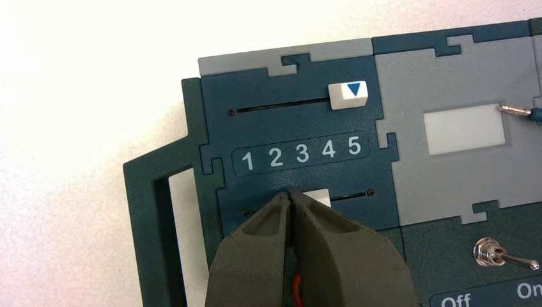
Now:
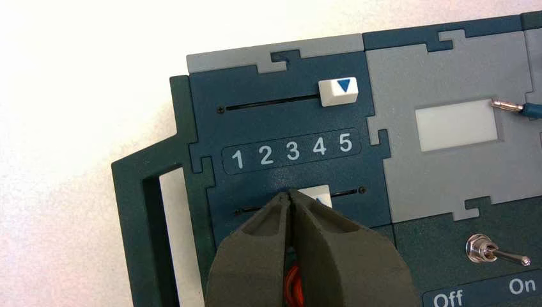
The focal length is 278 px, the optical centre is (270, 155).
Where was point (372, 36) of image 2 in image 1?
[381, 41]
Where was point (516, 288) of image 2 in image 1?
[524, 293]
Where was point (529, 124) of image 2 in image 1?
[537, 129]
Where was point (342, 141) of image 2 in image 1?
[351, 144]
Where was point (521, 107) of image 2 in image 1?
[529, 111]
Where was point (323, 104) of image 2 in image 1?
[333, 107]
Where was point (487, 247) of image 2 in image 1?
[496, 251]
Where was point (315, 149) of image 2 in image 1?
[324, 152]
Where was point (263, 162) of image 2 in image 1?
[272, 164]
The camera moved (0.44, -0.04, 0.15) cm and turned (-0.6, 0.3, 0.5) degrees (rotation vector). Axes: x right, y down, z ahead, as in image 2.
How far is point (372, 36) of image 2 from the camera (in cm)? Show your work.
In image 1: (381, 41)
Lens distortion: small
Without the rotation = (381, 41) rotated by (0.6, -0.3, -0.5) degrees = (379, 37)
Parallax in x = 379 − 372 = 7 px, too small to triangulate
Depth by eye ≈ 15.6 cm
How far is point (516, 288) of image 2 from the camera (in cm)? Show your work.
In image 1: (524, 293)
Lens distortion: small
Without the rotation = (524, 293) rotated by (0.6, -0.3, -0.5) degrees = (521, 287)
Parallax in x = 521 − 516 = 5 px, too small to triangulate
Depth by eye ≈ 16.1 cm
